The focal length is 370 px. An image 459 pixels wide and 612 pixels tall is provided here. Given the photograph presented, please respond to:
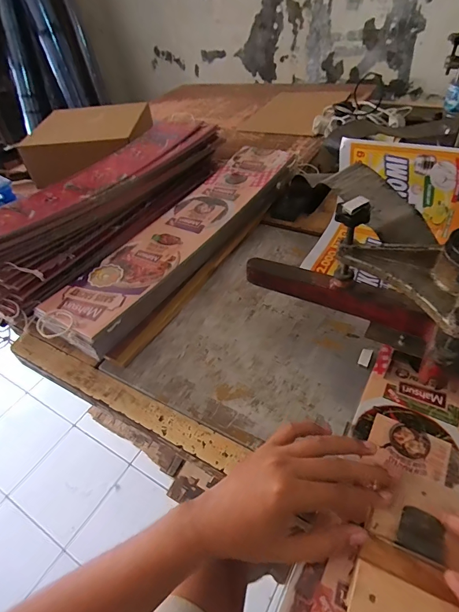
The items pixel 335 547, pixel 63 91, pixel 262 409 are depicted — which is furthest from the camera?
pixel 63 91

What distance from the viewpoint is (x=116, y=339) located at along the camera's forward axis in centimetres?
50.3

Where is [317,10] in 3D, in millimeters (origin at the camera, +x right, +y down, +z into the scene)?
(356, -1192, 1479)

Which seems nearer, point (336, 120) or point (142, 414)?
point (142, 414)

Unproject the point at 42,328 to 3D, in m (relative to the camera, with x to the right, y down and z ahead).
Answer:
(-0.260, 0.031, 0.509)

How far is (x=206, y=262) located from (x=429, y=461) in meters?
0.417

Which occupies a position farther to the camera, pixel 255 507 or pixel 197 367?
pixel 197 367

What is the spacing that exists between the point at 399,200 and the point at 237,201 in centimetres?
30.4

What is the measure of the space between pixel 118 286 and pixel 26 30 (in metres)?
2.017

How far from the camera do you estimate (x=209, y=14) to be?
172.9cm

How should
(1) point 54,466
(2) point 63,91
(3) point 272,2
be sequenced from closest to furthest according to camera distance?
1. (1) point 54,466
2. (3) point 272,2
3. (2) point 63,91

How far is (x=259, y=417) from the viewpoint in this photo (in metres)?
0.420

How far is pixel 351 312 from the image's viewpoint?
17.23 inches

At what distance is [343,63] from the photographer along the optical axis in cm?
153.3

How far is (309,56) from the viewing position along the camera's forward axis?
1594mm

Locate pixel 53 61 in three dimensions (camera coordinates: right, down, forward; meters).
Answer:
(-0.885, -1.231, 1.841)

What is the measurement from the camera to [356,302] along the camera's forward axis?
1.416ft

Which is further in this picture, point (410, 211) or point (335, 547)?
point (410, 211)

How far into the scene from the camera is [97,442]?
4.468 feet

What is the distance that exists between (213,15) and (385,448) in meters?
2.041

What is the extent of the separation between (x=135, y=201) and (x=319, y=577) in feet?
2.023

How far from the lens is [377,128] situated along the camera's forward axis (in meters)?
0.741

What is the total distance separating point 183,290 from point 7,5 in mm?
2072
